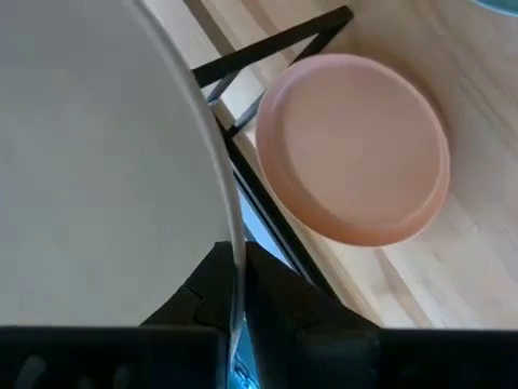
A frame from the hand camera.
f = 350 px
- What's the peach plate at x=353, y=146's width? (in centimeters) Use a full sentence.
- Side to side, the width of the peach plate at x=353, y=146 is about 18.0 cm.
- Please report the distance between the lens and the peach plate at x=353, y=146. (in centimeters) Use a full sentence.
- Along the camera's viewing axis, the peach plate at x=353, y=146 is 32.2 cm out.
